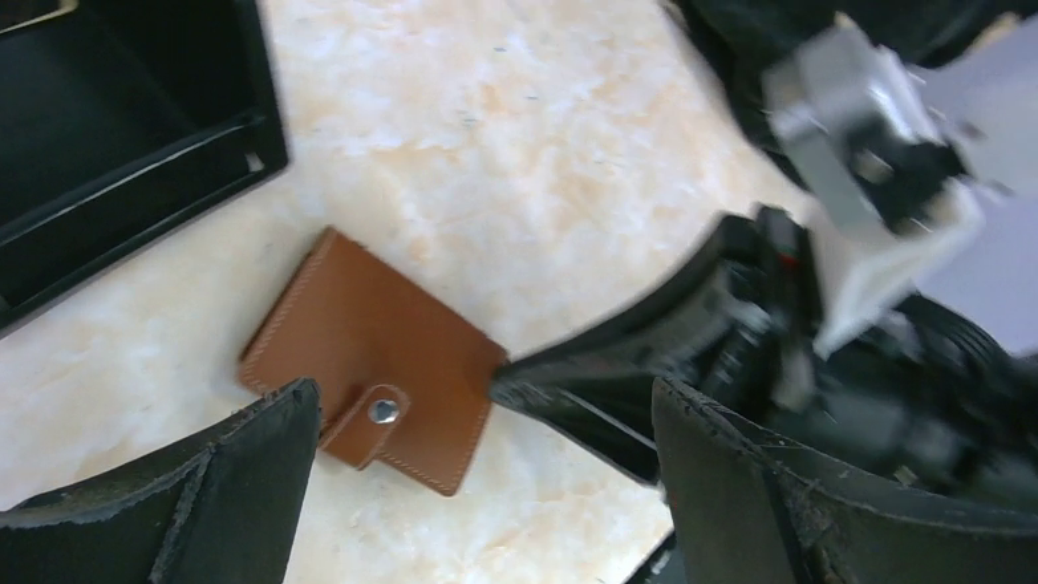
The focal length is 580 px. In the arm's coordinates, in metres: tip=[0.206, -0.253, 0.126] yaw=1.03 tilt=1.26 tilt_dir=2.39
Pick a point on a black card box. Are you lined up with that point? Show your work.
Black card box: pixel (97, 125)
Where the gripper would land if it went straight down: (356, 432)
Error right in the picture: about -0.105 m
Error up in the picture: about 0.106 m
Picture right, in the arm's axes = (cos(yaw), sin(yaw)) = (cos(1.03), sin(1.03)) = (0.515, 0.857)
Picture up, in the arm's axes = (-sin(yaw), cos(yaw)) = (-0.857, 0.515)
Move = error right * picture right + error up * picture up = -0.105 * (0.515, 0.857) + 0.106 * (-0.857, 0.515) = (-0.145, -0.035) m
Goal = tip + move = (0.206, -0.253) + (-0.145, -0.035) = (0.061, -0.288) m
Length of the move = sqrt((-0.145)^2 + (-0.035)^2) = 0.149 m
Lined up (within 0.02 m)? 0.149 >= 0.02, so no
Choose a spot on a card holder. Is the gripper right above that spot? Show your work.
Card holder: pixel (360, 332)
Where the gripper would land if it went straight down: (356, 432)
Error right in the picture: about 0.000 m
Error up in the picture: about 0.041 m
Picture right, in the arm's axes = (cos(yaw), sin(yaw)) = (cos(1.03), sin(1.03)) = (0.515, 0.857)
Picture up, in the arm's axes = (-sin(yaw), cos(yaw)) = (-0.857, 0.515)
Move = error right * picture right + error up * picture up = 0.000 * (0.515, 0.857) + 0.041 * (-0.857, 0.515) = (-0.035, 0.021) m
Goal = tip + move = (0.206, -0.253) + (-0.035, 0.021) = (0.171, -0.232) m
Length of the move = sqrt((-0.035)^2 + 0.021^2) = 0.041 m
Lined up (within 0.02 m)? 0.041 >= 0.02, so no
